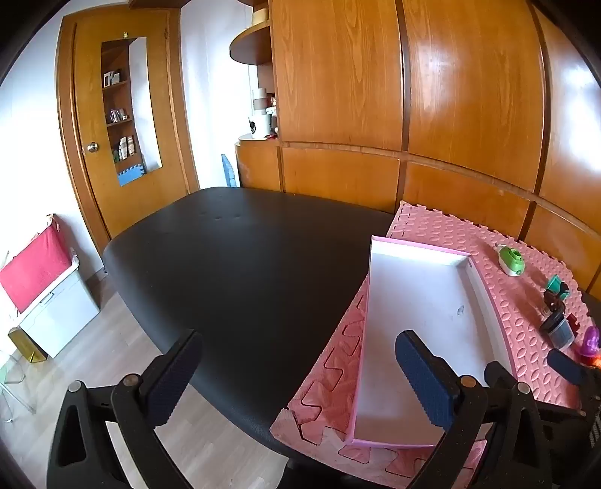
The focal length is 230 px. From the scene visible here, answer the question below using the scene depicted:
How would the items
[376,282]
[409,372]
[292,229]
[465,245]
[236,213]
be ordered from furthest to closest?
1. [236,213]
2. [292,229]
3. [465,245]
4. [376,282]
5. [409,372]

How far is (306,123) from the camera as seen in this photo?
0.593 meters

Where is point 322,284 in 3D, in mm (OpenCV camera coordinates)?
(36, 35, 361)

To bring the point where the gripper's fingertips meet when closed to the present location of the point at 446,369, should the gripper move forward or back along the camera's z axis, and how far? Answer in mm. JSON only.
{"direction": "back", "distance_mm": 60}

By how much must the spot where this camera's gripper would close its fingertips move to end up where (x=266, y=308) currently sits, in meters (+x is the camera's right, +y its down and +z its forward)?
(-0.046, 0.031, 0.198)

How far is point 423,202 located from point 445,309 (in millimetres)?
378

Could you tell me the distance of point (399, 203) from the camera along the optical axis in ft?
1.911

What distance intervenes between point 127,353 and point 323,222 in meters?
1.068

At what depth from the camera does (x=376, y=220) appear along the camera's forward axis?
544 millimetres

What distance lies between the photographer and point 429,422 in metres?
0.154

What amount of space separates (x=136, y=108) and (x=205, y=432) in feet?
8.305

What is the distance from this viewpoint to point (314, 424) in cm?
17.4

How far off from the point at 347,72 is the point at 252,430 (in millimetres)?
734

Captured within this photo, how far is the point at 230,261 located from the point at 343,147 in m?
0.435

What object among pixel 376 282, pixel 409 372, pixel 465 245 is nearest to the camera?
pixel 409 372

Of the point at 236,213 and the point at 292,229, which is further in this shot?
the point at 236,213

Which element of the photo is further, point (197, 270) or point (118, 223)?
point (118, 223)

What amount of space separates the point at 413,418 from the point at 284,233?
43.7cm

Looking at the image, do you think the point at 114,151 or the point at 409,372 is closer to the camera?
the point at 409,372

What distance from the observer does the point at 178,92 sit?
128.1 centimetres

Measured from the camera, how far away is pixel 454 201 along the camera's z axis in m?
0.488

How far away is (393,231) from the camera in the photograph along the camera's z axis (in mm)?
437

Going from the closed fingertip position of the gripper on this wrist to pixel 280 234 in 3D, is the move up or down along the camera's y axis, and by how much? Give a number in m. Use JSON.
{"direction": "up", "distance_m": 0.097}

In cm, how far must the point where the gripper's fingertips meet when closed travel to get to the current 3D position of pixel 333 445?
13.1

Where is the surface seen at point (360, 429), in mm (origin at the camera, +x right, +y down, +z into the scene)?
(55, 148, 161)

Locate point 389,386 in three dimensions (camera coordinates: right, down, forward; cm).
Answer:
(9.0, 12.3, 19.4)

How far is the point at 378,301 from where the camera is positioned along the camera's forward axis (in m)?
0.289
